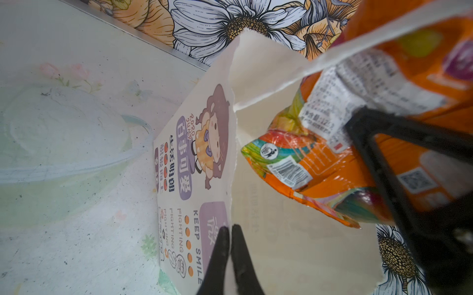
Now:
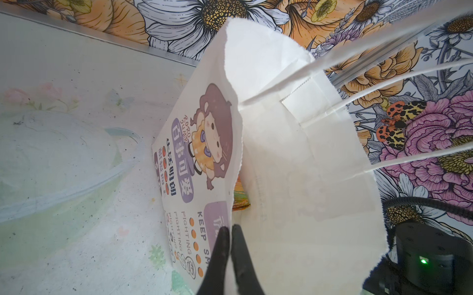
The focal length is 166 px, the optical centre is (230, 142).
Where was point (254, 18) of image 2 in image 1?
[273, 39]
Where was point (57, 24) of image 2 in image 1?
[95, 14]
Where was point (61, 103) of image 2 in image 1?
[87, 84]
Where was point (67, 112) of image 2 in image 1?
[90, 93]
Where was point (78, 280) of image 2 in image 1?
[71, 254]
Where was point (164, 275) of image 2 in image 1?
[153, 267]
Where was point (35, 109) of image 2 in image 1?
[62, 85]
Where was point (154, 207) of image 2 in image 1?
[154, 198]
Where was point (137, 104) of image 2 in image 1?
[154, 97]
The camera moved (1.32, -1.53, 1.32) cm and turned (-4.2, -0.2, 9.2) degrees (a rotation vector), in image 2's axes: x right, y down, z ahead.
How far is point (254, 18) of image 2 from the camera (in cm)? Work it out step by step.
Match in image 1: (273, 39)
Lens distortion: small, but non-square pixels can throw off triangulation
Depth ~ 40.2 cm
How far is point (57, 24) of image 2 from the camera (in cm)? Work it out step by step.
Match in image 1: (95, 14)
Lens distortion: small, but non-square pixels can throw off triangulation
Depth ~ 31.7 cm
